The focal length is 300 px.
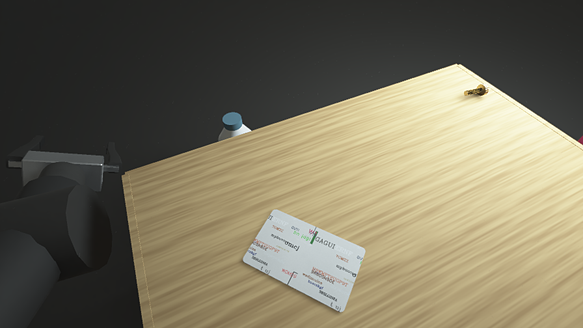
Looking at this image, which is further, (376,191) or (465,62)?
(465,62)

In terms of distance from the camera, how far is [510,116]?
0.35 m

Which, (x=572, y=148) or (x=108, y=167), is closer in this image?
(x=572, y=148)

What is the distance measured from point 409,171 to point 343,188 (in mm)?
71

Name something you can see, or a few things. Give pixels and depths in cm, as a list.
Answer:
- bolt (479,90): 36.3 cm
- card (306,259): 23.8 cm

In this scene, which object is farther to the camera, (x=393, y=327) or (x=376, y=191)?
(x=376, y=191)

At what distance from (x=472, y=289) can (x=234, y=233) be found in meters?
0.19

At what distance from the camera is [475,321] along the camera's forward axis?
210 millimetres

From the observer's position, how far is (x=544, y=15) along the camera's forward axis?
101.5cm

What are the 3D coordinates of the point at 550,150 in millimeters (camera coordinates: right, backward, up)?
(272, -313, 15)

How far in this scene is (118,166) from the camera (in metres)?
0.43

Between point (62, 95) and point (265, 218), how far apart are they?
76.8 centimetres

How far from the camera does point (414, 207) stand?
0.27 metres

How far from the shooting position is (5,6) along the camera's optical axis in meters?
1.08

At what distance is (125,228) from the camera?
1.685 ft

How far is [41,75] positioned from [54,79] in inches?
2.06

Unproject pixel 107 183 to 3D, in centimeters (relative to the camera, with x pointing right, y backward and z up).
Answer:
(-35.5, -57.4, -3.8)

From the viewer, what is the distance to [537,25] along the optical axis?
3.186ft
